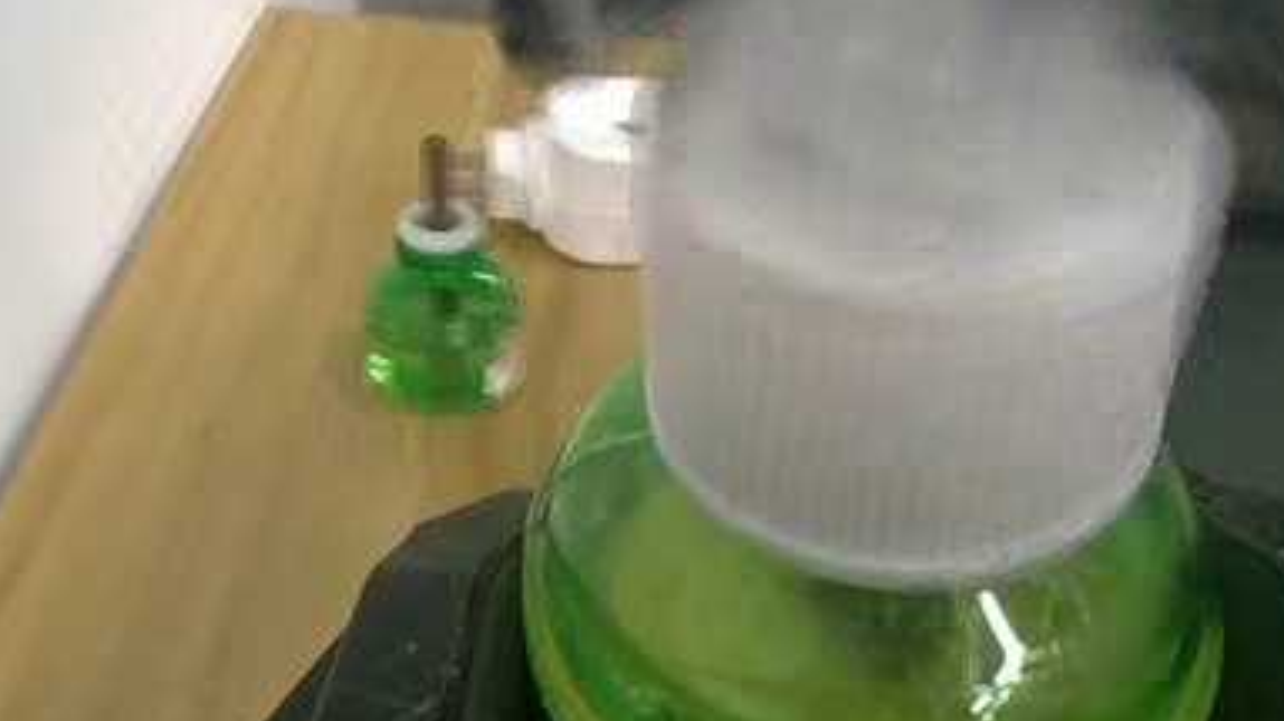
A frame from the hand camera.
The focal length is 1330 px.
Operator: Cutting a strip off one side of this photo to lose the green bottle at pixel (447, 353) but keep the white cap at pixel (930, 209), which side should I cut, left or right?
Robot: left
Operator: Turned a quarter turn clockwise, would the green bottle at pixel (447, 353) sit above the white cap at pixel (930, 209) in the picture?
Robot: yes
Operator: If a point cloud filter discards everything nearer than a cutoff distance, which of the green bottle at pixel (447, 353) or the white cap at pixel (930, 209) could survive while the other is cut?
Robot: the green bottle
